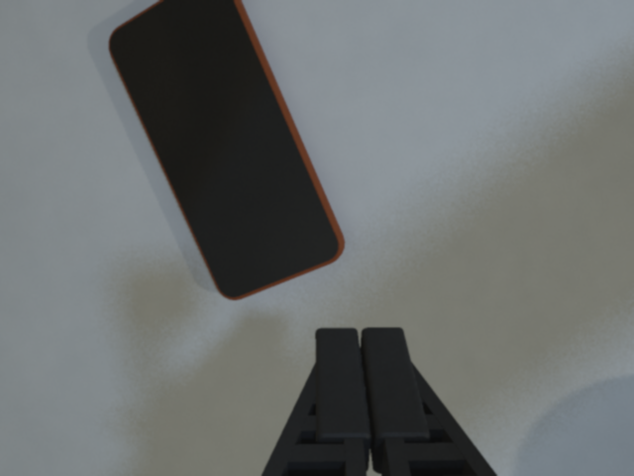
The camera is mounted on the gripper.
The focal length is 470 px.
At what distance from the camera does the phone at [226, 143] appear? Roughly is fine. Tell me briefly. -> Around 9 inches.
Can you tell how far pixel [502, 307] is from the camera? Roughly is fine. Tell me briefly. -> Roughly 9 inches from the viewpoint.
Checking: how far is pixel [576, 45] from my camera right now? Roughly is fine. Answer in a sentence. -> It's roughly 8 inches from the lens.
Guess how far pixel [532, 325] is from the lens. Roughly is fine. Answer in a sentence. -> I'd say 8 inches.
What's the range from the camera to pixel [271, 105]? Roughly is fine. Tell me briefly. -> Approximately 8 inches.
How far back from the lens is pixel [25, 226]? Roughly is fine. Answer in a sentence. -> Its depth is about 10 inches.
Checking: how far is pixel [532, 325] from the phone at [226, 143]? Roughly is fine. Tell me briefly. -> About 6 inches apart.
Is it more than 10 inches from the camera to pixel [603, 175]? True or false? -> false
